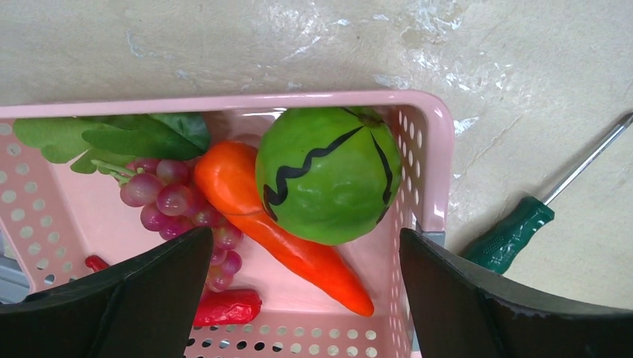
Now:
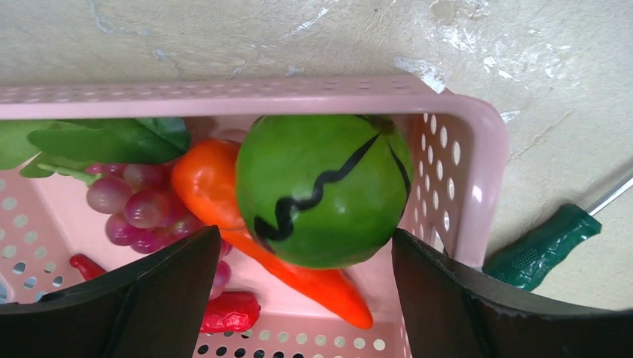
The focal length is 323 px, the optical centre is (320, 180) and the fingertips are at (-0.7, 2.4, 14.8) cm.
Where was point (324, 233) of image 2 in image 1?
[315, 200]
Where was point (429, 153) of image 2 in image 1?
[403, 147]
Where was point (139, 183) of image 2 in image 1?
[170, 176]
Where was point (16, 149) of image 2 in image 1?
[69, 146]
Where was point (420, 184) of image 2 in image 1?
[399, 178]
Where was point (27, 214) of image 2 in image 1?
[52, 215]
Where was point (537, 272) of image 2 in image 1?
[505, 256]
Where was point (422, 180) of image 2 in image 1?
[400, 172]
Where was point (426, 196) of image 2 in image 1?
[403, 185]
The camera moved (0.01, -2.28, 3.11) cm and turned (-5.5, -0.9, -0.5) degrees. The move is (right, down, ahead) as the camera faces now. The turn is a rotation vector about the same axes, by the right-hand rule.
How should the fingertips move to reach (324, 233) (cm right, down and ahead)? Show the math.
Same point in image 1: (315, 200)
Lens distortion: small
Corrected for the turn = (315, 200) rotated by (5.5, 0.9, 0.5) degrees = (320, 169)
Parallax in y = 169 - 233 = -64 px
Pixels from centre = 169 - 180 = -11 px
Depth = (focal length · move down - pixels from centre · move ahead) / parallax = (323 · (-2.28) - (-11) · 3.11) / (-64) = (-736.44 - (-34.21)) / (-64) = -702.23 / (-64) = 11.0 cm
Right of the camera = (x - centre x) · depth / focal length = (324 - 320) · 11.0 / 323 = 0.1 cm
Down from the camera = (y - centre y) · depth / focal length = (233 - 180) · 11.0 / 323 = 1.8 cm
Offset = (right, down, depth) - fingertips = (0.1, 1.8, 11.0) - (-0.7, 2.4, 14.8) = (0.8, -0.6, -3.8) cm
Between the fingers? no
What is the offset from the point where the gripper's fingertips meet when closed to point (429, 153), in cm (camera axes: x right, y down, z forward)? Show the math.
Same point in image 1: (403, 147)
Lens distortion: small
Corrected for the turn = (403, 147) rotated by (5.5, 0.9, 0.5) degrees = (410, 116)
Parallax in y = 116 - 153 = -37 px
Pixels from centre = 116 - 180 = -64 px
Depth = (focal length · move down - pixels from centre · move ahead) / parallax = (323 · (-2.28) - (-64) · 3.11) / (-37) = (-736.44 - (-199.04)) / (-37) = -537.4 / (-37) = 14.5 cm
Right of the camera = (x - centre x) · depth / focal length = (429 - 320) · 14.5 / 323 = 4.9 cm
Down from the camera = (y - centre y) · depth / focal length = (153 - 180) · 14.5 / 323 = -1.2 cm
Offset = (right, down, depth) - fingertips = (4.9, -1.2, 14.5) - (-0.7, 2.4, 14.8) = (5.6, -3.6, -0.3) cm
Between the fingers? no
